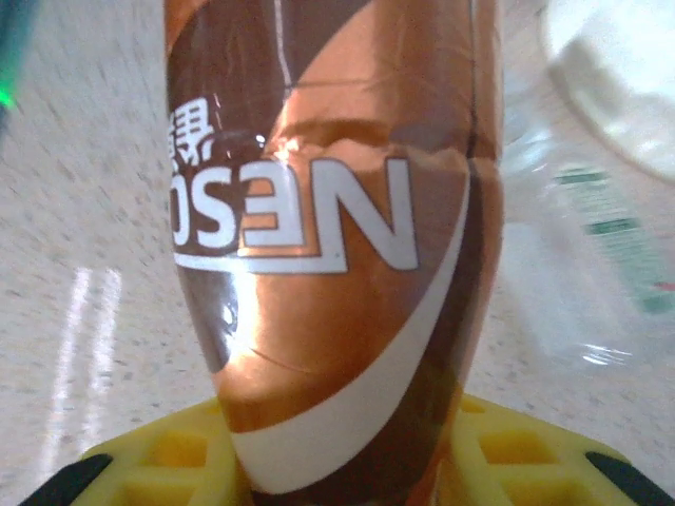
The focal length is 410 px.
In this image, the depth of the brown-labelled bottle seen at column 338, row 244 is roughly 2.1 inches.
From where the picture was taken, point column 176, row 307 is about 7.9 inches away.
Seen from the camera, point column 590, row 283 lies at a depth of 6.5 inches.
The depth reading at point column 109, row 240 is 8.1 inches.
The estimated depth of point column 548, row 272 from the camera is 9.2 inches.
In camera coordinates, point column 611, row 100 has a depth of 9.7 inches.
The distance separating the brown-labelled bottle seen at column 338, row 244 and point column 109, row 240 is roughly 7.5 inches.
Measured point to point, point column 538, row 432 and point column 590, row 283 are 4.7 inches apart.
